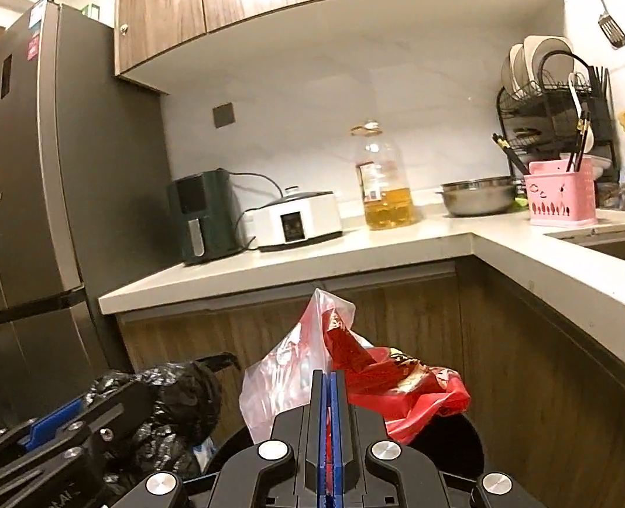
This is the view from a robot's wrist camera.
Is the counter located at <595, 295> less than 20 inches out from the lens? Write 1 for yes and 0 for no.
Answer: 1
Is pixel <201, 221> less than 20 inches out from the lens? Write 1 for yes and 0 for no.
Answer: 0
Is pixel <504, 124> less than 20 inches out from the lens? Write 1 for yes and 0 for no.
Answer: 0
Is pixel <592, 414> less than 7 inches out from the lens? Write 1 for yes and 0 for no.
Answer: 0
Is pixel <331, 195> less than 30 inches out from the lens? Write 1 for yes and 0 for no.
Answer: 0
